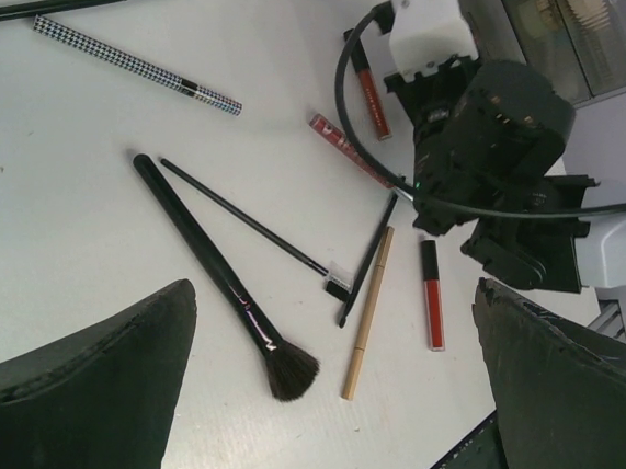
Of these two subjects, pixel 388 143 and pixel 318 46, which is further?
pixel 388 143

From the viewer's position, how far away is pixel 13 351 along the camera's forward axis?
0.24 m

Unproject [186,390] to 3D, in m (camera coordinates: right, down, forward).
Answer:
(-0.076, 0.095, 0.291)

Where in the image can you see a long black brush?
(25, 10)

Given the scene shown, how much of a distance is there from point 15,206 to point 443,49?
0.29 m

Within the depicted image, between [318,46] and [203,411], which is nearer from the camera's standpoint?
[203,411]

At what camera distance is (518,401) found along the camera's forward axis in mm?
110

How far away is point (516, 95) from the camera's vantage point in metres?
0.27

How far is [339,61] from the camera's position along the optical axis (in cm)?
40.1

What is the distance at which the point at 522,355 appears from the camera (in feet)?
0.35

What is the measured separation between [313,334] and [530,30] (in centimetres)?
42.2

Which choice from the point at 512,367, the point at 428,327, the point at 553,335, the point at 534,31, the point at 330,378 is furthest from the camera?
the point at 534,31

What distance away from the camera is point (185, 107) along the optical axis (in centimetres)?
32.1

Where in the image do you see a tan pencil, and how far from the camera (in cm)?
(368, 315), 38.9 cm

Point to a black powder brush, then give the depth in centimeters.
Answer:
(222, 281), 30.9 centimeters

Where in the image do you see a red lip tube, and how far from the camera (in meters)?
(432, 308), 0.438 meters

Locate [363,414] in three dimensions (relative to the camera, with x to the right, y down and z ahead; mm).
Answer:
(41, 144, 374)

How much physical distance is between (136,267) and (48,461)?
8.56 inches

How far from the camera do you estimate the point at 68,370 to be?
0.271 feet

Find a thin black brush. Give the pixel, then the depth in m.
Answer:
(243, 219), 0.333 m

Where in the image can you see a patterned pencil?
(135, 64)

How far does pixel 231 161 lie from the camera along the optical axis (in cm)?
33.7

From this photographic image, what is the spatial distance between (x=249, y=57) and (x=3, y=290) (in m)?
0.23
